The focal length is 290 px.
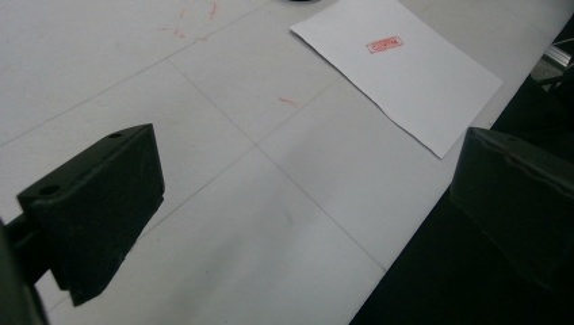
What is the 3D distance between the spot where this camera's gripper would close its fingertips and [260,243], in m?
0.076

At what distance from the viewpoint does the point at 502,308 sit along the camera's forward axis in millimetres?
183

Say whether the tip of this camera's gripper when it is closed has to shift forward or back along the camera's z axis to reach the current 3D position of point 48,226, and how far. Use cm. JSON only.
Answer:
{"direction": "back", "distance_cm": 5.5}

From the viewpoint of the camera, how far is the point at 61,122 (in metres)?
0.173

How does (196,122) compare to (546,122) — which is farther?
(546,122)

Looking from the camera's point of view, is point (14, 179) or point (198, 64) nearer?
point (14, 179)

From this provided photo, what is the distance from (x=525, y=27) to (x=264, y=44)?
267 millimetres

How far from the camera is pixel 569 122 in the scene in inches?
12.40

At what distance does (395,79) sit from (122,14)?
0.213 metres

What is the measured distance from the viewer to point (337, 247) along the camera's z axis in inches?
6.63

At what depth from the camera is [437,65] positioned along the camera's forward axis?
9.67 inches

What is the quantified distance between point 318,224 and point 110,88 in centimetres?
15.7

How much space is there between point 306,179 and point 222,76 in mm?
94

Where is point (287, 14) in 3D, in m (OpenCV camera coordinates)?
(0.000, -0.124, 0.244)

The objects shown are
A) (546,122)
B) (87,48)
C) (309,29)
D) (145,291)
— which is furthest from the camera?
(546,122)

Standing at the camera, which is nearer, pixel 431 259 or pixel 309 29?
pixel 431 259

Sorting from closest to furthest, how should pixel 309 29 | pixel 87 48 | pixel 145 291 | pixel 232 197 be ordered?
pixel 145 291 < pixel 232 197 < pixel 87 48 < pixel 309 29

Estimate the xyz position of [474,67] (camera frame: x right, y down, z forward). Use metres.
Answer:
(0.162, -0.083, 0.252)

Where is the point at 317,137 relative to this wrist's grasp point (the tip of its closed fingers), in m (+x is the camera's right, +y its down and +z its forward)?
(0.016, -0.012, 0.090)

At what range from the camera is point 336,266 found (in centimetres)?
16.3

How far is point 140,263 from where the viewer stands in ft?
0.485

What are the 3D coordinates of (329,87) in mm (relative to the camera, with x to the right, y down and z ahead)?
(31, -56, 218)

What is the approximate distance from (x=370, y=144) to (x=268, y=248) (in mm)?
99

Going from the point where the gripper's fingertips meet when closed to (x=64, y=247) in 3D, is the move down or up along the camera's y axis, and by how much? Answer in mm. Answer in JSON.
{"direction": "down", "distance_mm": 21}

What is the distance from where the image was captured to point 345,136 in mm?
201

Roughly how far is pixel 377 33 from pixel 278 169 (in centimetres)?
15.7

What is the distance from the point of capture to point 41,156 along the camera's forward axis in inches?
6.39
